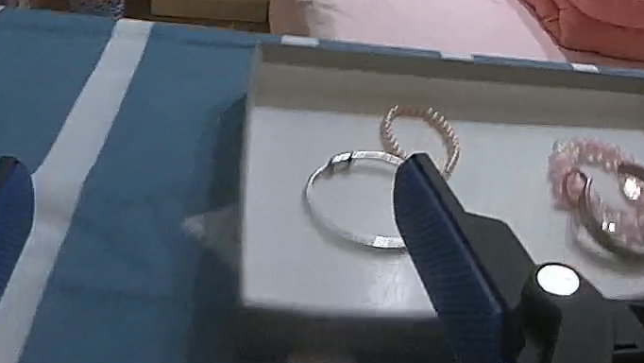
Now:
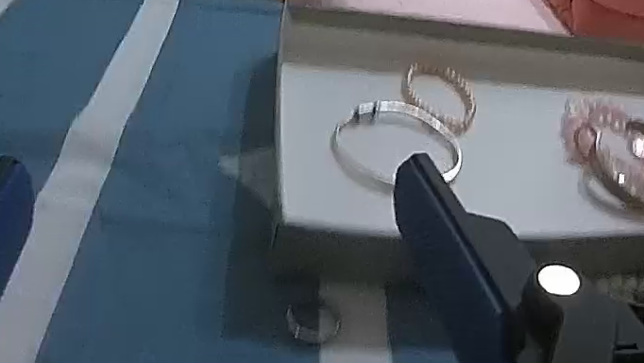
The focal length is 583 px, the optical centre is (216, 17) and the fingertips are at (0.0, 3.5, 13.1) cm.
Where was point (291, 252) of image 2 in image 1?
[254, 326]
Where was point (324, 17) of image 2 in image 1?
[298, 54]
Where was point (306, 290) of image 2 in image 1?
out of view
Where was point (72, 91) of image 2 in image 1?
[33, 140]
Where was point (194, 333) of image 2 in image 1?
out of view
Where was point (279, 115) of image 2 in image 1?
[245, 173]
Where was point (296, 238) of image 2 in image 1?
[259, 314]
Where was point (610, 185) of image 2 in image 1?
[599, 235]
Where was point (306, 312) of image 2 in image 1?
out of view
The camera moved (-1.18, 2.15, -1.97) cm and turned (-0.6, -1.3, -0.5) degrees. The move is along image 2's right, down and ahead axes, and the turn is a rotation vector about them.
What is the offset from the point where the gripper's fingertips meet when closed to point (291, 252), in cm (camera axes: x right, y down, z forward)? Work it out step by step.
Same point in image 1: (254, 326)
Lens distortion: too large to triangulate
Depth by eye ≈ 21.1 cm
Right of the camera ≈ 2.9 cm
Down from the camera ≈ 9.1 cm
From the fingertips = (right, down, depth) − fingertips = (2.9, 9.1, 21.1) − (0.0, 3.5, 13.1) = (2.9, 5.6, 8.0) cm
If I closed now, would that point be between the fingertips? no
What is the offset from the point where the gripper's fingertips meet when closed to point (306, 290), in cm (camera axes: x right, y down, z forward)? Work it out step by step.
Same point in image 1: out of view, so can't triangulate
Depth by eye ≈ 21.5 cm
Right of the camera ≈ 3.7 cm
Down from the camera ≈ 11.0 cm
From the fingertips = (right, down, depth) − fingertips = (3.7, 11.0, 21.5) − (0.0, 3.5, 13.1) = (3.7, 7.5, 8.4) cm
If I closed now, would that point be between the fingertips? no
